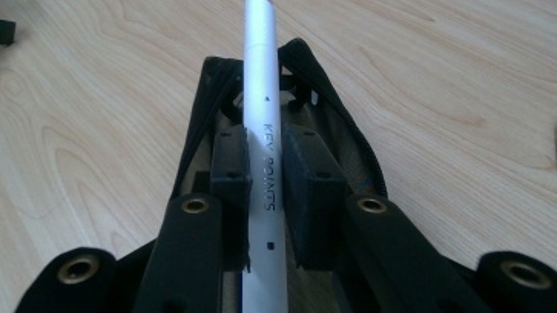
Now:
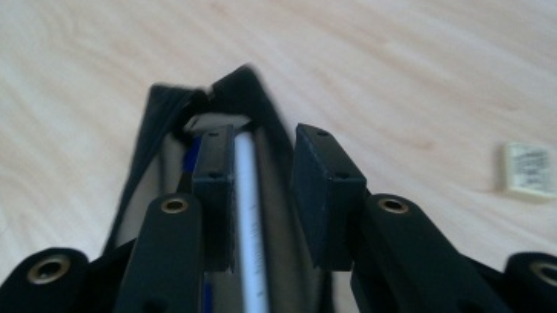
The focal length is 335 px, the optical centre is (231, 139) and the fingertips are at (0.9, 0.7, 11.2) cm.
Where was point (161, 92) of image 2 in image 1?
[216, 64]
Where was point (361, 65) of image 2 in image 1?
[407, 43]
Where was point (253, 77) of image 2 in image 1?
[303, 49]
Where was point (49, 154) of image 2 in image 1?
[103, 128]
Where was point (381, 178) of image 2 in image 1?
[428, 154]
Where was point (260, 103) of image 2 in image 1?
[312, 77]
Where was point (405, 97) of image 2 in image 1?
[454, 75]
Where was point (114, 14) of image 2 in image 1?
[160, 0]
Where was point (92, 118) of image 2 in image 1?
[142, 96]
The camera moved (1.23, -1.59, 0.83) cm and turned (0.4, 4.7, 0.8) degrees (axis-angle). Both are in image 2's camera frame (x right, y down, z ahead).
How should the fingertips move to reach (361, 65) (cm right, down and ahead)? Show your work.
Same point in image 1: (407, 43)
Lens distortion: small
Without the rotation = (407, 43) rotated by (-0.4, -4.7, -0.8) degrees = (372, 47)
Disparity in y = 47 − 65 = -18 px
Pixels from centre = 47 − 139 = -92 px
Depth = (focal length × move down − pixels from centre × move ahead) ÷ disparity = (335 × (-1.59) − (-92) × 0.83) ÷ (-18) = (-532.65 − (-76.36)) ÷ (-18) = -456.29 ÷ (-18) = 25.3 cm
Right of the camera = (x − centre x) × depth ÷ focal length = (361 − 231) × 25.3 ÷ 335 = 9.8 cm
Down from the camera = (y − centre y) × depth ÷ focal length = (65 − 139) × 25.3 ÷ 335 = -5.6 cm
Offset = (right, down, depth) − fingertips = (9.8, -5.6, 25.3) − (0.9, 0.7, 11.2) = (8.9, -6.3, 14.1) cm
Would closing now pinch that exact spot? no
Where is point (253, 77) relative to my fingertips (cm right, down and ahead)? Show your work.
Same point in image 1: (303, 49)
Lens distortion: small
Without the rotation = (303, 49) rotated by (-0.4, -4.7, -0.8) degrees = (273, 52)
Disparity in y = 52 − 77 = -25 px
Pixels from centre = 52 − 139 = -87 px
Depth = (focal length × move down − pixels from centre × move ahead) ÷ disparity = (335 × (-1.59) − (-87) × 0.83) ÷ (-25) = (-532.65 − (-72.21)) ÷ (-25) = -460.44 ÷ (-25) = 18.4 cm
Right of the camera = (x − centre x) × depth ÷ focal length = (253 − 231) × 18.4 ÷ 335 = 1.2 cm
Down from the camera = (y − centre y) × depth ÷ focal length = (77 − 139) × 18.4 ÷ 335 = -3.4 cm
Offset = (right, down, depth) − fingertips = (1.2, -3.4, 18.4) − (0.9, 0.7, 11.2) = (0.3, -4.1, 7.2) cm
Would closing now pinch that exact spot? no
